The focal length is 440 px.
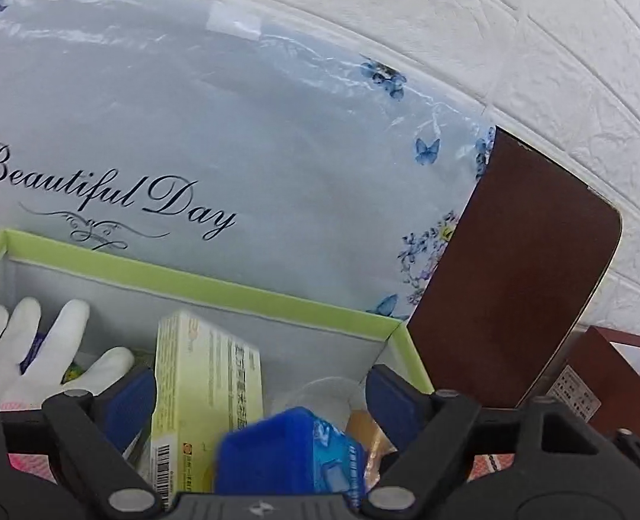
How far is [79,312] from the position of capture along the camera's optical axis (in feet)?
0.788

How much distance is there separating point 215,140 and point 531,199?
240 millimetres

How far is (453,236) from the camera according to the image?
0.314 meters

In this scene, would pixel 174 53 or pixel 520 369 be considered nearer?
pixel 174 53

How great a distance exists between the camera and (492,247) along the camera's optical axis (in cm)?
32.8

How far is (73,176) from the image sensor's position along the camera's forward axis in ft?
0.735

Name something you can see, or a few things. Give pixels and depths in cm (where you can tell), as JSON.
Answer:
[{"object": "white glove", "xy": [19, 334], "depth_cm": 20.8}, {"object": "pale yellow carton", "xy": [207, 391], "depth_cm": 22.4}, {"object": "green open box", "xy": [207, 285], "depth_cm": 26.5}, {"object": "blue box", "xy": [290, 451]}, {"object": "floral bag", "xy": [148, 131], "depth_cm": 22.4}]

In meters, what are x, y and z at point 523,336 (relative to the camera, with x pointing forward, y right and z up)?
(0.391, 0.200, -0.072)

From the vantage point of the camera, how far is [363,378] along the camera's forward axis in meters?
0.329

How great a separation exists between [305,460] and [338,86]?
0.646 feet

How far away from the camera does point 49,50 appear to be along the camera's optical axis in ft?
0.609

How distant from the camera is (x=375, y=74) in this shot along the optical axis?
24.3 centimetres

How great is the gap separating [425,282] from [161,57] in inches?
9.35

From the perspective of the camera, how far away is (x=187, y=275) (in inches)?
10.22

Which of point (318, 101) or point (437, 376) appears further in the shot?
point (437, 376)

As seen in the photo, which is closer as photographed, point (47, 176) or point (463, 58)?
point (47, 176)

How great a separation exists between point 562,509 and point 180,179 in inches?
9.43

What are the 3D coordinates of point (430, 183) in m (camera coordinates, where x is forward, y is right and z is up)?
(0.286, 0.075, 0.051)
